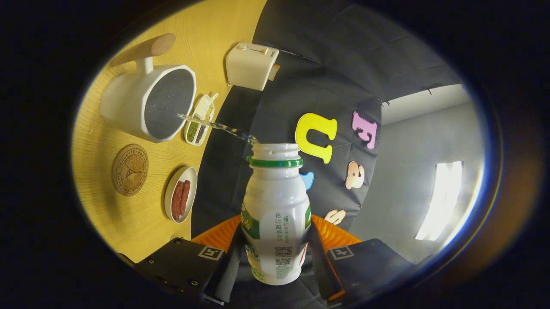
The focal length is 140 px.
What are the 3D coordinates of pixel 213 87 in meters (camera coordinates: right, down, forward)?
(-0.219, -0.280, 0.377)

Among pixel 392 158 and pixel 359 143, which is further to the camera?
pixel 392 158

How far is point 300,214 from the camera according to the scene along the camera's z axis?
0.096 metres

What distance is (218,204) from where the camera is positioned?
0.708 m

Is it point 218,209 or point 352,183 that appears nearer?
point 218,209

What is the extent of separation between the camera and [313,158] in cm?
88.6

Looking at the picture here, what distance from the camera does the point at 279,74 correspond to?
0.813 metres

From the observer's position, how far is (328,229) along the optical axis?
101 millimetres

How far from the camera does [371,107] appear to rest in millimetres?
1136

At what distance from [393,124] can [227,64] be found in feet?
7.816

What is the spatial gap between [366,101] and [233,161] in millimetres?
1389

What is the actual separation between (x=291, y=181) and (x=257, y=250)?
0.247ft

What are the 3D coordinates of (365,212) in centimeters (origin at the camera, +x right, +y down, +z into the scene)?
(108.6, 75.1, 140.1)

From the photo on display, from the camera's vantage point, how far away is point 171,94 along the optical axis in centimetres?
9.9

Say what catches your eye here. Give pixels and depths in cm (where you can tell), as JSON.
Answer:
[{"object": "bottle", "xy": [275, 214], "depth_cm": 9.1}, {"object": "tilted-looking tabletop", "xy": [142, 222]}, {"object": "toaster", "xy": [251, 65], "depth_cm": 34.0}, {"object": "round cork coaster", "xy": [129, 170]}, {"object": "white cup", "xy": [148, 103]}, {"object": "thin clear stream", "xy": [214, 125]}]

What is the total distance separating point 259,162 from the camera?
0.318 feet

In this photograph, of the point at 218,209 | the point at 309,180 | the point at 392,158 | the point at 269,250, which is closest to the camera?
the point at 269,250

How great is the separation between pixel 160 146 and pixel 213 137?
0.505m
